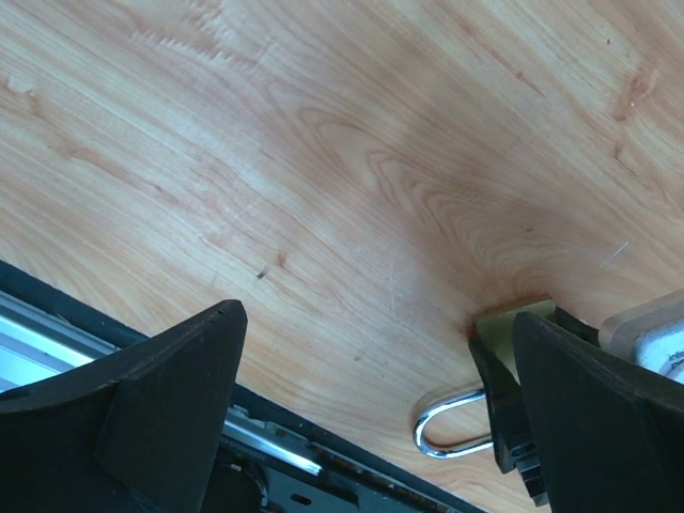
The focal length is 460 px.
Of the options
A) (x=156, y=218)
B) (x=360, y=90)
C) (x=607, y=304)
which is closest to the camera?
(x=360, y=90)

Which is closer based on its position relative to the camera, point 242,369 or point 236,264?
point 236,264

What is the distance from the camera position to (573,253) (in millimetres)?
280

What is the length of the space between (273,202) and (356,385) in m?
0.13

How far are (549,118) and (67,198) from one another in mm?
269

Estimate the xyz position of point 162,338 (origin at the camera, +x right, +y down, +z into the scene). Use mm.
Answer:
(-42, 19, 113)

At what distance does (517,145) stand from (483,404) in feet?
0.59

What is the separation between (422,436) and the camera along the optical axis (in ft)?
1.06

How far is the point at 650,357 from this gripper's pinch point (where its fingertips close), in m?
0.08

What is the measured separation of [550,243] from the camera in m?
0.28

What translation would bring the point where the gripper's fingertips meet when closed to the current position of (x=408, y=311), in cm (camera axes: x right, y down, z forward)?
(3.1, 1.5, 14.2)

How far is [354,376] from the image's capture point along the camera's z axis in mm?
306

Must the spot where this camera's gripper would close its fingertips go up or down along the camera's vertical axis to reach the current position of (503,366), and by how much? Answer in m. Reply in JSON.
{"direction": "down", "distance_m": 0.043}

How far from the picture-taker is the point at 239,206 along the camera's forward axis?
0.869ft

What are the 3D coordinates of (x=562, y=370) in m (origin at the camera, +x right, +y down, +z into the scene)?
(0.052, 0.027, 0.104)

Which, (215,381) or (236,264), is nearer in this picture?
(215,381)

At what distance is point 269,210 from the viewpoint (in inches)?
10.47

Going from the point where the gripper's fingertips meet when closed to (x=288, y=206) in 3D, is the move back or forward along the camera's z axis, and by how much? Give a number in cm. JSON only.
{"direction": "forward", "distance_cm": 11.7}

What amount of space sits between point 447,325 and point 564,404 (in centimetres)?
19.4

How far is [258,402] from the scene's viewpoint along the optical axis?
12.31 inches

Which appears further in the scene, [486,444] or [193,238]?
[486,444]

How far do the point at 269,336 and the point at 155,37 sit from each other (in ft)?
0.57

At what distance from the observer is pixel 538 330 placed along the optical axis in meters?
0.12

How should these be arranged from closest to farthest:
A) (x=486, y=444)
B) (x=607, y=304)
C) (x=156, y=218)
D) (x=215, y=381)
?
(x=215, y=381) → (x=156, y=218) → (x=607, y=304) → (x=486, y=444)

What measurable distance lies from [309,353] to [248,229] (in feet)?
0.29

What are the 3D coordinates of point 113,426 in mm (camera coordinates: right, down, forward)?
(-39, 29, 81)

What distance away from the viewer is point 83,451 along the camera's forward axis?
7.3cm
